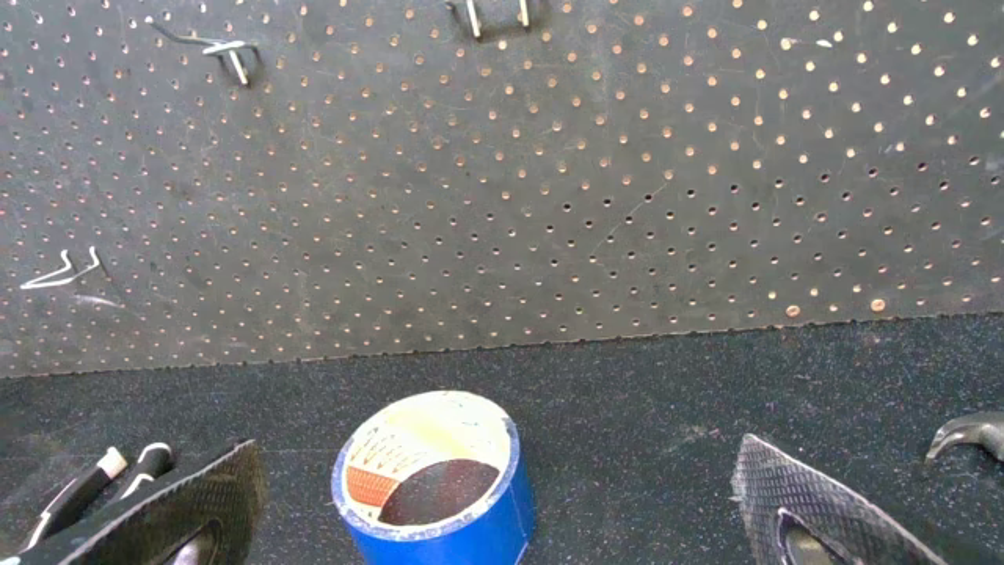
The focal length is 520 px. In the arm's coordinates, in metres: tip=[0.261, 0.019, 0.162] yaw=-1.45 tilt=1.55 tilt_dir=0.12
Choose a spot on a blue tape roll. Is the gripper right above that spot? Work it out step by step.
Blue tape roll: at (482, 535)
Where the gripper would land: below the image
Gap right in the image ≈ -0.029 m
Gap up in the image ≈ 0.063 m
Image right, in the arm's axes = (cos(yaw), sin(yaw)) = (cos(-1.45), sin(-1.45)) = (0.121, -0.993)
Image up, in the arm's axes = (-sin(yaw), cos(yaw)) = (0.993, 0.121)
Move = gap right × image right + gap up × image up = -0.029 × (0.121, -0.993) + 0.063 × (0.993, 0.121) = (0.059, 0.036) m
Goal = tip + move = (0.261, 0.019) + (0.059, 0.036) = (0.320, 0.055) m
Length of the move = √(0.059² + 0.036²) = 0.069 m
Lined up (within 0.02 m)? 0.069 ≥ 0.02, so no
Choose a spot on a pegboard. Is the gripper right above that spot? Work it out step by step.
Pegboard: at (647, 167)
Where the gripper would land: below the image
Gap right in the image ≈ 0.082 m
Gap up in the image ≈ 0.239 m
Image right, in the arm's axes = (cos(yaw), sin(yaw)) = (cos(-1.45), sin(-1.45)) = (0.121, -0.993)
Image up, in the arm's axes = (-sin(yaw), cos(yaw)) = (0.993, 0.121)
Move = gap right × image right + gap up × image up = 0.082 × (0.121, -0.993) + 0.239 × (0.993, 0.121) = (0.247, -0.053) m
Goal = tip + move = (0.261, 0.019) + (0.247, -0.053) = (0.508, -0.034) m
Length of the move = √(0.247² + (-0.053)²) = 0.253 m
Lined up (within 0.02 m)? 0.253 ≥ 0.02, so no
